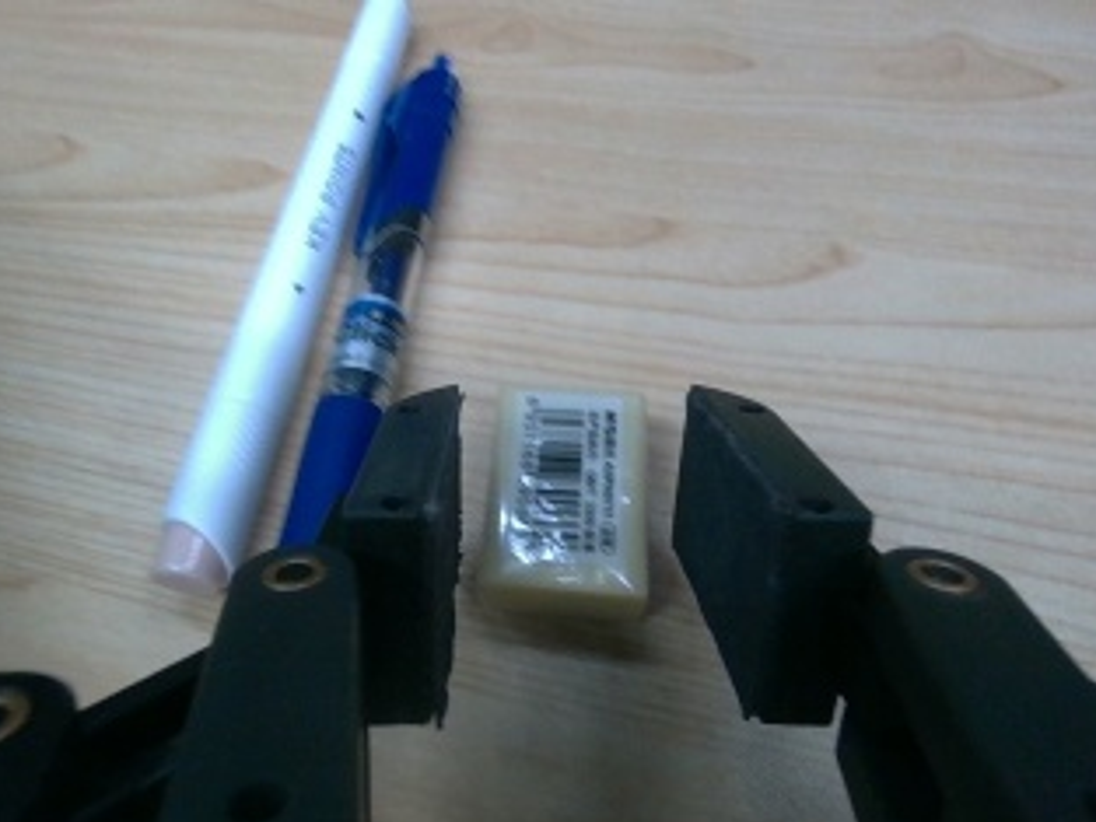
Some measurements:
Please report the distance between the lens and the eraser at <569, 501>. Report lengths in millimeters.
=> I'd estimate 106mm.
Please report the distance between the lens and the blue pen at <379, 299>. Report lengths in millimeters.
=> I'd estimate 130mm.
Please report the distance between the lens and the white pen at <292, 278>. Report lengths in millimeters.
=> I'd estimate 133mm.
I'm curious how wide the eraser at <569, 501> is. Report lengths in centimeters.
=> Just about 2.1cm.
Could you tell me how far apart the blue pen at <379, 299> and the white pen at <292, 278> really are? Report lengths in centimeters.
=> Just about 1.7cm.
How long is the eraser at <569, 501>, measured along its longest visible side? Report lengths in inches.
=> I'd put the eraser at <569, 501> at 1.3in.
